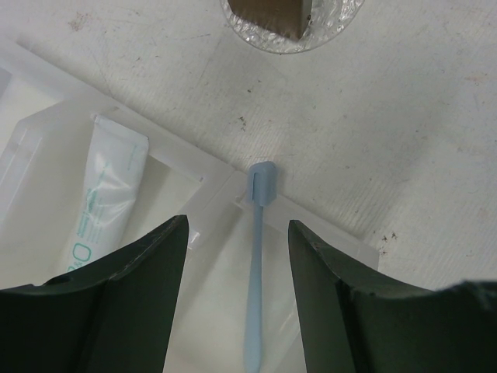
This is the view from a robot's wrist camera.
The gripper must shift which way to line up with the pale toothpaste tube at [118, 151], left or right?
Left.
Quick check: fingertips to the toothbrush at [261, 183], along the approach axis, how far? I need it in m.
0.050 m.
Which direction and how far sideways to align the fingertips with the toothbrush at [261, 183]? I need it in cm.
1.4 cm to the right.
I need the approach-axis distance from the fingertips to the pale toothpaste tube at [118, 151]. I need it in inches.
3.1 in.
